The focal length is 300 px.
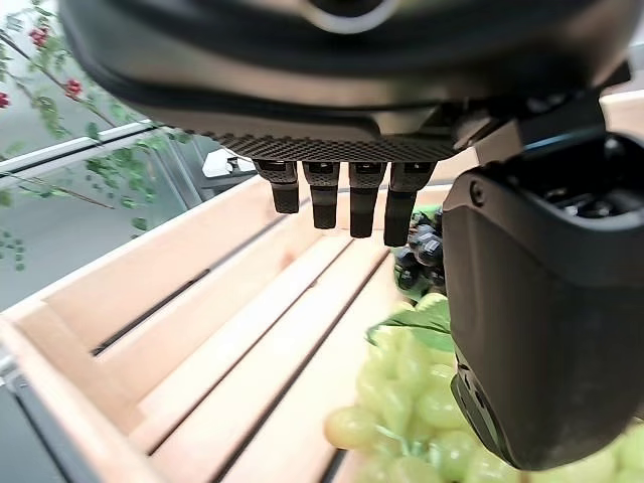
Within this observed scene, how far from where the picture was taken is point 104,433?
0.126 metres

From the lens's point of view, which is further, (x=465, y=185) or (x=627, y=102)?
(x=627, y=102)

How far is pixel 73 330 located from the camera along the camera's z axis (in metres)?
0.249

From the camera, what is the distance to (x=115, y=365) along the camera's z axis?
0.268 m

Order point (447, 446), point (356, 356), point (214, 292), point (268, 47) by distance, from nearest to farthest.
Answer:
1. point (268, 47)
2. point (447, 446)
3. point (356, 356)
4. point (214, 292)

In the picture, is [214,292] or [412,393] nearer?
[412,393]

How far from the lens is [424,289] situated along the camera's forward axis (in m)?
0.266

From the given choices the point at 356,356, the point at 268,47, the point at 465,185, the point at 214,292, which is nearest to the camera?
the point at 268,47

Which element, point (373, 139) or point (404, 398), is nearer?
point (373, 139)

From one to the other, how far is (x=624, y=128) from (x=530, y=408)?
11.78 inches

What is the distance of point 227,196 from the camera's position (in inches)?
14.07

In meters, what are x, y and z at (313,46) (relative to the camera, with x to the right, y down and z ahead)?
(-0.004, -0.031, 0.046)

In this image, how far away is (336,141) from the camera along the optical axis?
0.070 m

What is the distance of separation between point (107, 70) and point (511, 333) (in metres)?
0.092

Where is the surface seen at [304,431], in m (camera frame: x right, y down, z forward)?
(-0.021, 0.116, 0.200)

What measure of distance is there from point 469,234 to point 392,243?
0.268ft

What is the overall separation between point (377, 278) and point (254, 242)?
0.553ft

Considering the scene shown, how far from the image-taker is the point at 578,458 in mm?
73

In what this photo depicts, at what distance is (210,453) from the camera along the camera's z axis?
21.0 centimetres

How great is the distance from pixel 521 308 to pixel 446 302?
0.138m

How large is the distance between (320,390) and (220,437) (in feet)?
0.252

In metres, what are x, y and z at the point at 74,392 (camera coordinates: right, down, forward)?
(-0.141, 0.075, 0.164)

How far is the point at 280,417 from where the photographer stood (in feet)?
0.705
